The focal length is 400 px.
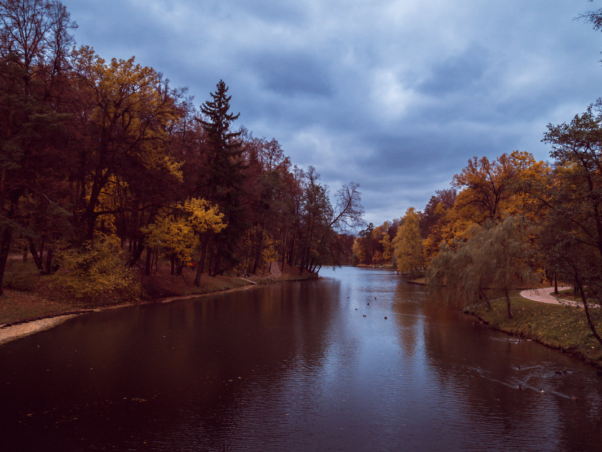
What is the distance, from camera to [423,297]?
38.0 m

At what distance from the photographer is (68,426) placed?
8413 millimetres

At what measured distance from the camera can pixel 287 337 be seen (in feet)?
61.4

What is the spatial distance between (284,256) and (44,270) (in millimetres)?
39498

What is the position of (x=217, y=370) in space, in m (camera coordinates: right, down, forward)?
(-2.76, 4.74, 13.13)

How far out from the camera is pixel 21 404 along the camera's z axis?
9391 millimetres

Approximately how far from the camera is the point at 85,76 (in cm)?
2429

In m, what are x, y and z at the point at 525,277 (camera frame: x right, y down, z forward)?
(11.62, 2.69, 21.32)

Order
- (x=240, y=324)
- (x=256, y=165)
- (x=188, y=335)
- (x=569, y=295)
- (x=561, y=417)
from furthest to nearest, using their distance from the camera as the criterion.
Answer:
(x=256, y=165), (x=569, y=295), (x=240, y=324), (x=188, y=335), (x=561, y=417)

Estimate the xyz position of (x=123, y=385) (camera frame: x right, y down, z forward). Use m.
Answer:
(-5.00, 4.50, 11.18)

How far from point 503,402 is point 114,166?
2404cm

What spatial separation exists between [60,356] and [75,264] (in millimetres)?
11949

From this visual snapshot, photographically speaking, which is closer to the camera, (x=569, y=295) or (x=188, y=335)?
(x=188, y=335)

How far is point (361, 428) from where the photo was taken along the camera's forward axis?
9226 millimetres

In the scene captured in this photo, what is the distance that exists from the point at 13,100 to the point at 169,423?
1741 cm

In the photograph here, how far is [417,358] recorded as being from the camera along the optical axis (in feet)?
52.6

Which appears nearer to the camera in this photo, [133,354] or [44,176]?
[133,354]

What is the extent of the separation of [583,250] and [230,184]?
93.1 ft

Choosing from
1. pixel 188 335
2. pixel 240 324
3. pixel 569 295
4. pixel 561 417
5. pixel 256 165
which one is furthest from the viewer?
pixel 256 165

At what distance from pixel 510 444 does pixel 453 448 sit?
52.3 inches

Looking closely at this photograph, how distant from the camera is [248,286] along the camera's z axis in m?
43.8

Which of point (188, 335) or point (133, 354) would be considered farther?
point (188, 335)

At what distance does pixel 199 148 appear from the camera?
37.7 m
